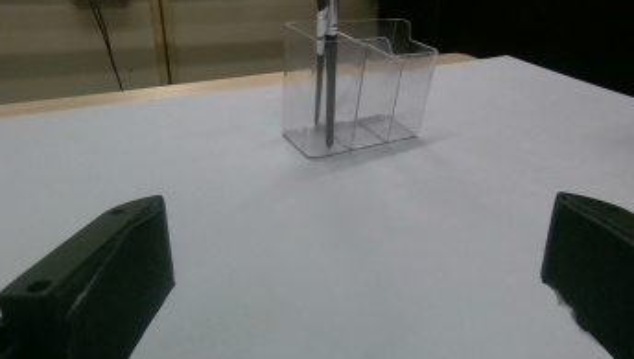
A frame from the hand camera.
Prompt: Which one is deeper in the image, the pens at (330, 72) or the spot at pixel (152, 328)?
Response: The pens at (330, 72)

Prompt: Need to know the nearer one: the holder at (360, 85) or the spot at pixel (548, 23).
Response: The holder at (360, 85)

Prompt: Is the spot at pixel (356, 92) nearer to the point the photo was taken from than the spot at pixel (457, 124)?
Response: Yes

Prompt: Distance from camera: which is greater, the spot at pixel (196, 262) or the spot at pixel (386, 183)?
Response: The spot at pixel (386, 183)

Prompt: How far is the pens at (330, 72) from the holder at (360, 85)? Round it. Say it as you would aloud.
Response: Three centimetres

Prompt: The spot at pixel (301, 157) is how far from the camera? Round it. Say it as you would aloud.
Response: Thirty-five centimetres

